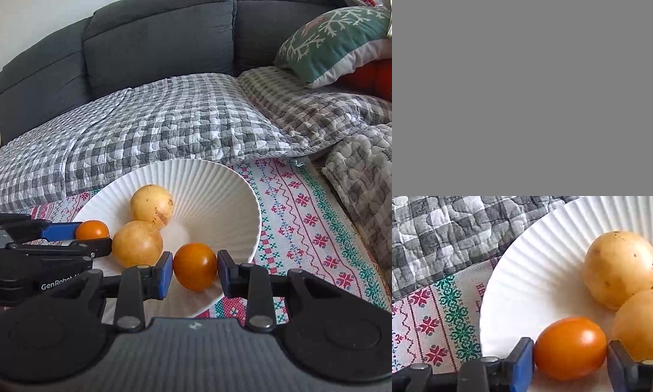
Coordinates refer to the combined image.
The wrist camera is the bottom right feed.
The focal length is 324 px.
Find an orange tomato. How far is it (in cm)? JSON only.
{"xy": [570, 348], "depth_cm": 14.1}
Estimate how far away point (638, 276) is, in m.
0.187
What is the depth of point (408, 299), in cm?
23.9
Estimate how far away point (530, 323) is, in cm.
18.8
